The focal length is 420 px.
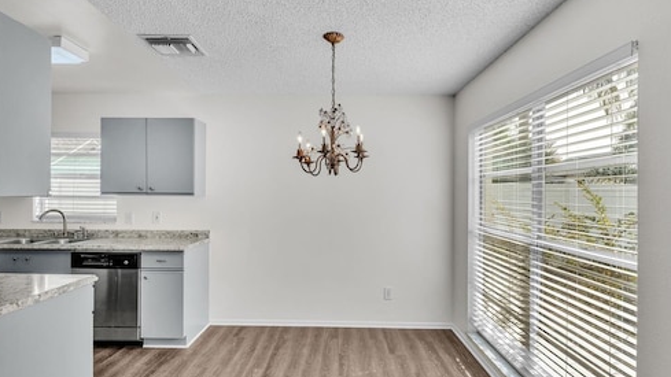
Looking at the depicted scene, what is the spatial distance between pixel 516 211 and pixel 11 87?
2923 mm

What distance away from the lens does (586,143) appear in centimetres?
207

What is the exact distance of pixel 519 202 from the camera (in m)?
2.95

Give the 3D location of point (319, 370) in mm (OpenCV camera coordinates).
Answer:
(-127, 1404, 3171)

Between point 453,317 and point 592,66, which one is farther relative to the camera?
point 453,317

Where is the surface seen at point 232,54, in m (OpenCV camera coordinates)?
(-0.77, -1.00, 3.18)

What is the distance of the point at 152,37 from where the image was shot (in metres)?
2.85

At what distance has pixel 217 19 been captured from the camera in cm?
257

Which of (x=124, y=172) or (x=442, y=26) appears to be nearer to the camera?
(x=442, y=26)

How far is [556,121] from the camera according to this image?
7.76 feet

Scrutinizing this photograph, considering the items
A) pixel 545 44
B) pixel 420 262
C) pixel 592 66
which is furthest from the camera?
pixel 420 262

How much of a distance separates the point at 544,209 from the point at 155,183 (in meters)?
3.36

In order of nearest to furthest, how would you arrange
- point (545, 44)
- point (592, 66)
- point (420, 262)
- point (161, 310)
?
point (592, 66), point (545, 44), point (161, 310), point (420, 262)

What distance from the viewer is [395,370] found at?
3196 millimetres

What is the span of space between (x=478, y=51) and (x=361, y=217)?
1979 mm

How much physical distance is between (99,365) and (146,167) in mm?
1779

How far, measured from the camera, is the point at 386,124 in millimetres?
4388

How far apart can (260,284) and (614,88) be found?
3.50 metres

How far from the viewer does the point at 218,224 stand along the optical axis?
4376 mm

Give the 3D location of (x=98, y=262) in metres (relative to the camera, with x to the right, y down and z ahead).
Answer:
(-2.08, 0.65, 3.64)

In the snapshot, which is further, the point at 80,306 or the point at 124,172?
the point at 124,172

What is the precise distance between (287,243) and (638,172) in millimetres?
3240

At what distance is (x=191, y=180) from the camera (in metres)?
4.05
